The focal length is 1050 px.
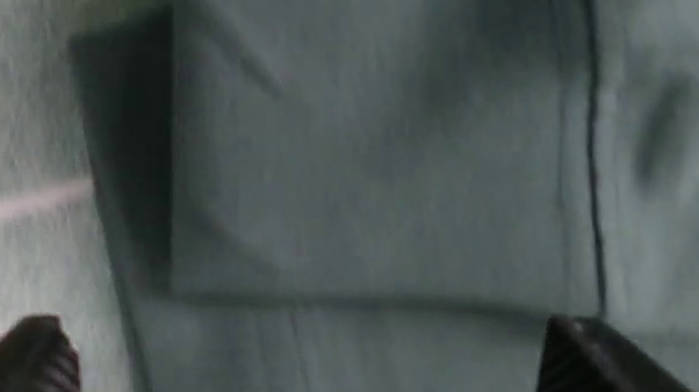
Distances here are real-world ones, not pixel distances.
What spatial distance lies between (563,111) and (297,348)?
0.156 feet

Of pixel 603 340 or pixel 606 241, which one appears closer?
pixel 603 340

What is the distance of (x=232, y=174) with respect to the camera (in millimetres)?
139

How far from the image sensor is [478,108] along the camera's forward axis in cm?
14.0

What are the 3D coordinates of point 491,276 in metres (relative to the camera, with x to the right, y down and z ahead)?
(0.019, 0.011, 0.141)

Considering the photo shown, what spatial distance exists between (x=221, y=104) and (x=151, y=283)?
0.03 metres

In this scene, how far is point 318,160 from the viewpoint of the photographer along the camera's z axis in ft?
0.46

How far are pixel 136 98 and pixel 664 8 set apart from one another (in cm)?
7.2

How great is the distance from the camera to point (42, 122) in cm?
14.3

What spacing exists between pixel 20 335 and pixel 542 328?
7.0 centimetres

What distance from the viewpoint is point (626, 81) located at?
0.14 m

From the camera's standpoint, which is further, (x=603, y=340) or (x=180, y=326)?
(x=180, y=326)

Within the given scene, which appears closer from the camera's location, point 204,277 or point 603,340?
point 603,340

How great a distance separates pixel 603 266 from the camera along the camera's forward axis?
0.14 metres

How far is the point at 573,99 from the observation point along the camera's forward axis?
14.0 cm

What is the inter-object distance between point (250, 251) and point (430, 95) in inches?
1.25

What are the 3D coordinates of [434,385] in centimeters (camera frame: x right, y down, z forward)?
(1.1, 2.5, 14.4)

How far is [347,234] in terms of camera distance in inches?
5.49

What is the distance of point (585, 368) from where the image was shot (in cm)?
10.5

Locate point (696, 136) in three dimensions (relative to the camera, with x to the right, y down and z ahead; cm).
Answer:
(4.5, -0.8, 14.0)

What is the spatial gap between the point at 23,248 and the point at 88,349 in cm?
1.7
